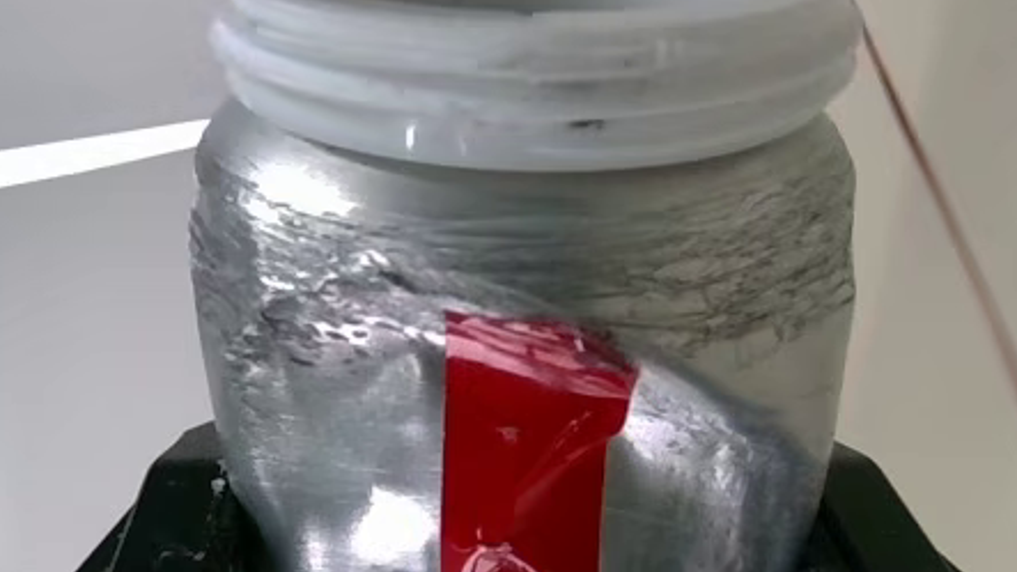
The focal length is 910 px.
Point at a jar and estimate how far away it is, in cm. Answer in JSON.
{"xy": [531, 384], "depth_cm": 5.6}
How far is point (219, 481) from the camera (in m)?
0.071
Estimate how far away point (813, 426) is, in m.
0.064
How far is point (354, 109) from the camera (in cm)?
5.5
